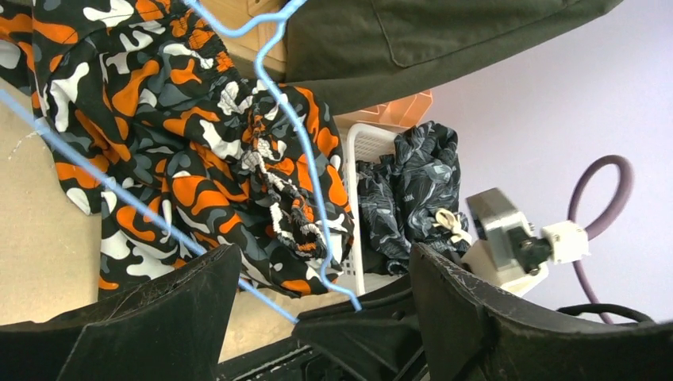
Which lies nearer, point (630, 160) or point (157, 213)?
point (157, 213)

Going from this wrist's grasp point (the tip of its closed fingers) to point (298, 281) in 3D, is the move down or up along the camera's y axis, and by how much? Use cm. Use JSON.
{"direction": "down", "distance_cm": 4.6}

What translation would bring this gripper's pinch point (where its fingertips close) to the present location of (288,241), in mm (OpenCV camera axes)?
(-34, 12, 118)

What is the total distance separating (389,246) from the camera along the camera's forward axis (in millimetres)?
553

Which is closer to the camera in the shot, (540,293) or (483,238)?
(483,238)

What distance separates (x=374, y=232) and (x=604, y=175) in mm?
418

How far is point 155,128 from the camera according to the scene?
301 millimetres

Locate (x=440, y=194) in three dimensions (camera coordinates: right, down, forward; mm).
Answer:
(172, 2, 591)

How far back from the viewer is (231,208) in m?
0.288

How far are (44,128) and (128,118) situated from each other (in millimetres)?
74

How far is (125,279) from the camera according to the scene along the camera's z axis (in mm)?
306

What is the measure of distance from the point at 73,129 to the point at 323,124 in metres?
0.216

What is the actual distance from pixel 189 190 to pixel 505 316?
0.881 feet

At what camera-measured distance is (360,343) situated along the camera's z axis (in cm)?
24.0

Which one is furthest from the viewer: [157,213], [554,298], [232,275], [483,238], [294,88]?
[554,298]

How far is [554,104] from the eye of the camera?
63.3 centimetres

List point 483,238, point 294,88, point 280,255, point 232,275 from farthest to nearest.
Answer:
point 294,88 → point 280,255 → point 483,238 → point 232,275

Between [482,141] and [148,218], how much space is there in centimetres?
63.8

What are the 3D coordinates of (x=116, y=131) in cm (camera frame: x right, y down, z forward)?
(-17.3, -4.8, 25.9)

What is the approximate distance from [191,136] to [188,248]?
0.102 m

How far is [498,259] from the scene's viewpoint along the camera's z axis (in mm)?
205

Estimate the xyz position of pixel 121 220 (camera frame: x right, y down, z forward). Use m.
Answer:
(-0.191, 0.023, 0.294)

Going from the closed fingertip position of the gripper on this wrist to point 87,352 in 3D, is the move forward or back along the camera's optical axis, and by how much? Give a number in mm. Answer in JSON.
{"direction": "back", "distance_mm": 89}

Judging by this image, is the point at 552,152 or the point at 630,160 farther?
the point at 552,152

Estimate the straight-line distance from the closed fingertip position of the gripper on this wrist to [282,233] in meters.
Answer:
0.130

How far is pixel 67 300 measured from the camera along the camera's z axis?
290 millimetres

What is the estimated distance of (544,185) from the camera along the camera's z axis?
64.3 cm
